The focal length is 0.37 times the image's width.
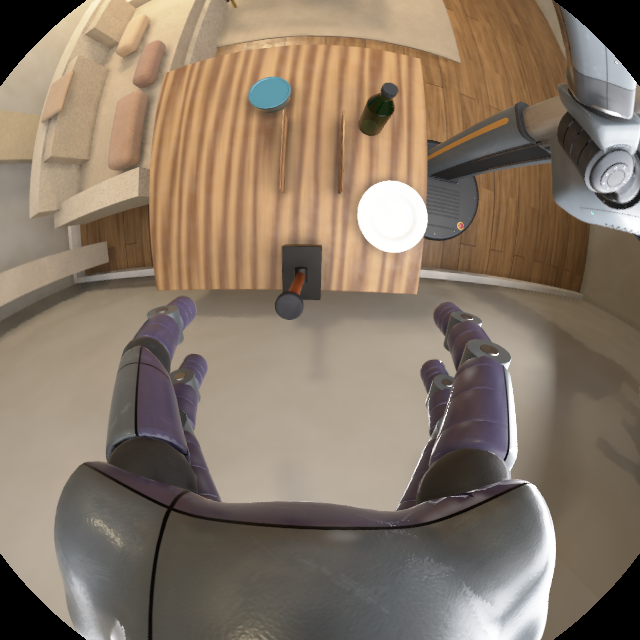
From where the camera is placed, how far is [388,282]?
0.66 metres

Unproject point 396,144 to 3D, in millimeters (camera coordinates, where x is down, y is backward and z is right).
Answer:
(-480, -506, 209)

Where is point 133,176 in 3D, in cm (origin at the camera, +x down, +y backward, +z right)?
(-63.8, -69.3, -82.9)

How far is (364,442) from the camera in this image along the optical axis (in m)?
0.31

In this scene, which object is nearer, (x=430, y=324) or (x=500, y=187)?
(x=430, y=324)

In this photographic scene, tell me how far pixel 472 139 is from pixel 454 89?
1.21 m

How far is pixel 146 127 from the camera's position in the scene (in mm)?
721

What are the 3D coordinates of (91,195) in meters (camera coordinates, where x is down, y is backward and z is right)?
(-0.637, -0.695, -1.169)

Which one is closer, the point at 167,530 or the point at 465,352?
the point at 167,530

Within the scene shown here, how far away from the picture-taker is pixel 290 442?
309mm

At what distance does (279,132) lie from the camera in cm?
49.7

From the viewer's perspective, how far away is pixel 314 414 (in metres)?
0.36

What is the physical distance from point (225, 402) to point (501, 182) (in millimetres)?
2076

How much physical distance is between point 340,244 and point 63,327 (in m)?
1.16

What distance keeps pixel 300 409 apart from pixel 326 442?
0.08 m

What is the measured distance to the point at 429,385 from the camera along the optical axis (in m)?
0.14

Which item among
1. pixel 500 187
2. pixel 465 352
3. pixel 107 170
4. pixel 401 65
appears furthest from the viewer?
pixel 500 187

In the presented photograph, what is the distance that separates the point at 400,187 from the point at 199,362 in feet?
2.05

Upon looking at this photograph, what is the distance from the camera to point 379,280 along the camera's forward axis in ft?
2.16

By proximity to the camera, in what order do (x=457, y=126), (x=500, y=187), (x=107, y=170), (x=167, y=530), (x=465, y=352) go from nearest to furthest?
(x=167, y=530) < (x=465, y=352) < (x=107, y=170) < (x=457, y=126) < (x=500, y=187)

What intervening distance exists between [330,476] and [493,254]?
186.8 centimetres

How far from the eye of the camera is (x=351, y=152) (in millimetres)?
522

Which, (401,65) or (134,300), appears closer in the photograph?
(401,65)
